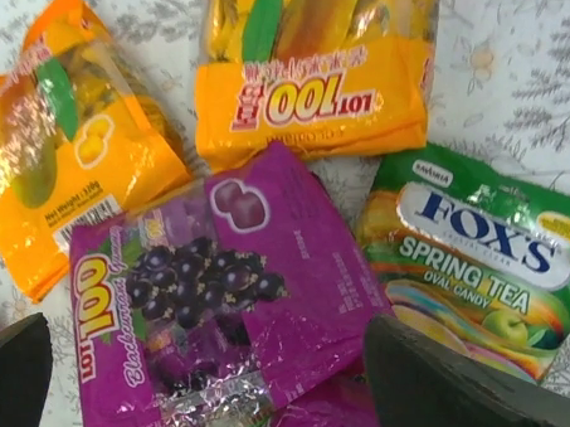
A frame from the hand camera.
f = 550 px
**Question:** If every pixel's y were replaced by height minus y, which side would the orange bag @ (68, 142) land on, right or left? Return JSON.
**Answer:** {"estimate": "left"}

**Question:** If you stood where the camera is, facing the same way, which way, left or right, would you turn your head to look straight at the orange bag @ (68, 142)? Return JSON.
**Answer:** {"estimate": "left"}

